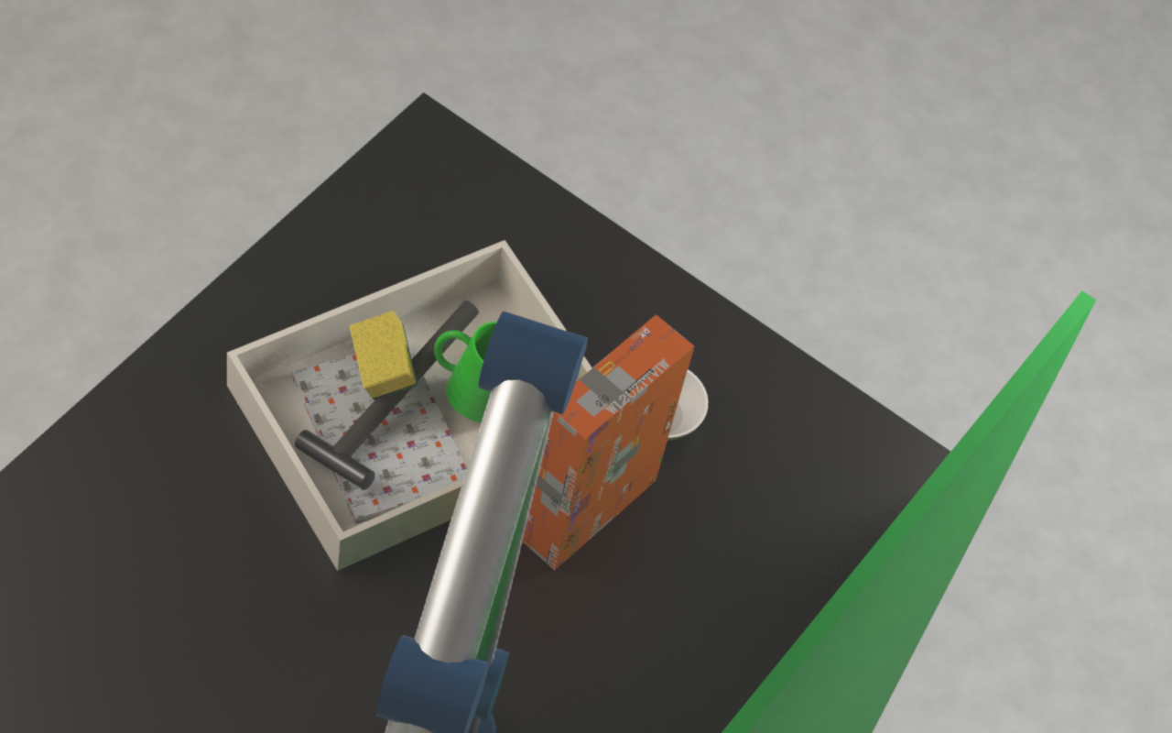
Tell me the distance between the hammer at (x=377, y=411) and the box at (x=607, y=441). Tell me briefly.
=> Somewhere around 0.36 meters.
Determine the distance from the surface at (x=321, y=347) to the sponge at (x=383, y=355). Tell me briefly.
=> Estimated: 0.13 meters.
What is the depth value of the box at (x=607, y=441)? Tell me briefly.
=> About 2.82 meters.
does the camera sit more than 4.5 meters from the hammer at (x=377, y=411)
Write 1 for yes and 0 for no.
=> 0
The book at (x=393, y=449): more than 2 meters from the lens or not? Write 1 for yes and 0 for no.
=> 1
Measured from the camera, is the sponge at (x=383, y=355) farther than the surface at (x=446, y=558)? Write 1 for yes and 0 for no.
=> 1
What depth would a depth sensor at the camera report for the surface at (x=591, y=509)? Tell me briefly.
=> Close to 2.95 meters.
